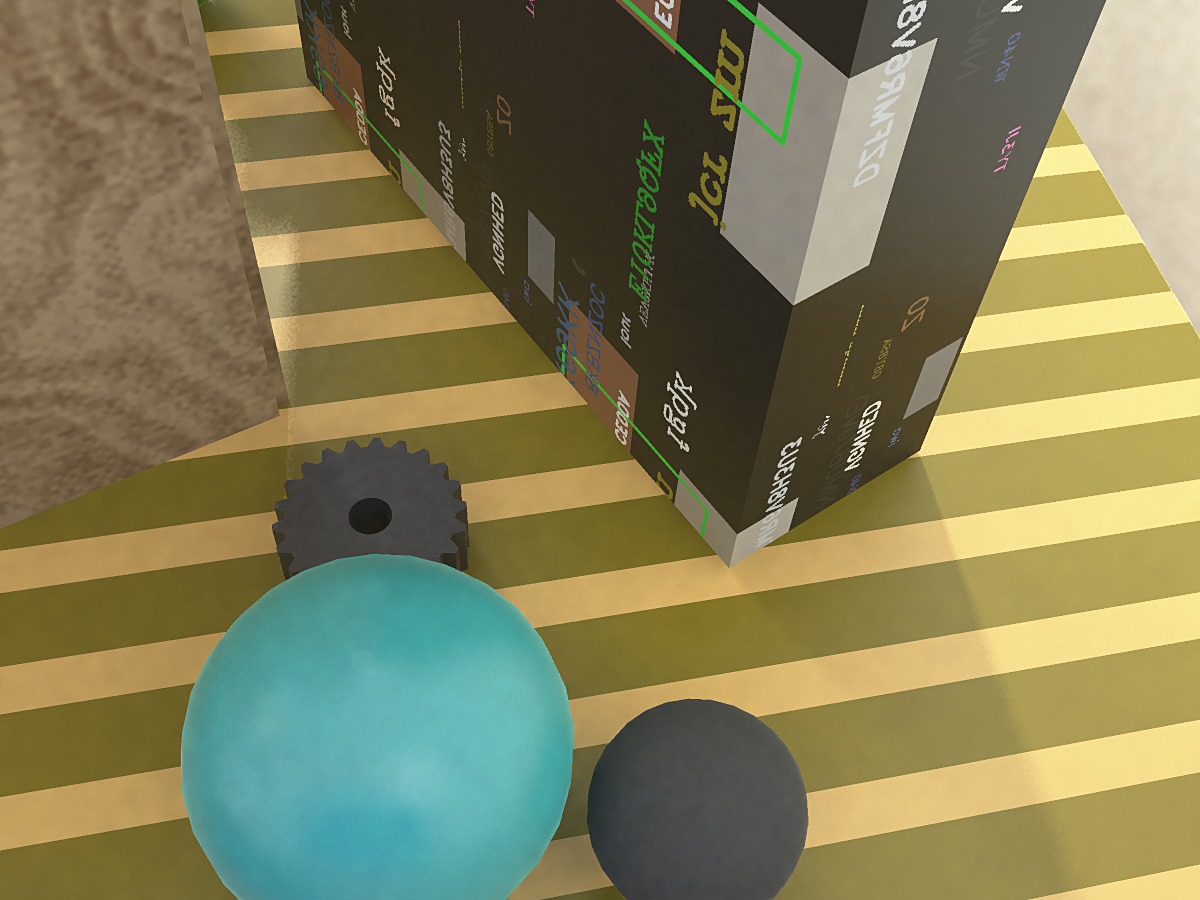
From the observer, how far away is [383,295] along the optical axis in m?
0.34

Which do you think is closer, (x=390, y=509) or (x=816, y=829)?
(x=816, y=829)

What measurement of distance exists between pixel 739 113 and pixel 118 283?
0.13 m

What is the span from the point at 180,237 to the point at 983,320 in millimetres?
196

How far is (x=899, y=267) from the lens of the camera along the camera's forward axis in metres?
0.24

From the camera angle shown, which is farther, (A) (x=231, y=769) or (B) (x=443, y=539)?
(B) (x=443, y=539)

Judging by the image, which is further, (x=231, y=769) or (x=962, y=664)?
(x=962, y=664)

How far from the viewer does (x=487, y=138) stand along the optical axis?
300 mm

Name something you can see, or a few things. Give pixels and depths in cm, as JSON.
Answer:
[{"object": "gear", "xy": [371, 506], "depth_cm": 28.8}]

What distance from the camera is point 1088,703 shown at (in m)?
0.28

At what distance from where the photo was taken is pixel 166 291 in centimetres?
26.9

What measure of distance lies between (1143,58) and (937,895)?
0.59 metres

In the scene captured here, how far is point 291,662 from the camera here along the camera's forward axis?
0.21 metres

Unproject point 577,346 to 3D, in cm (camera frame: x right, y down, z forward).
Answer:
(-0.5, -2.4, 31.1)

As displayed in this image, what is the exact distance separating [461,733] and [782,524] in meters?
0.11

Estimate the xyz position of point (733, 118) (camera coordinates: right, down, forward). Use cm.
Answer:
(2.1, -5.3, 21.6)

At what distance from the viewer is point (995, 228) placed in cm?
25.4

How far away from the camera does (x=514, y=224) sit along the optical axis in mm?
309
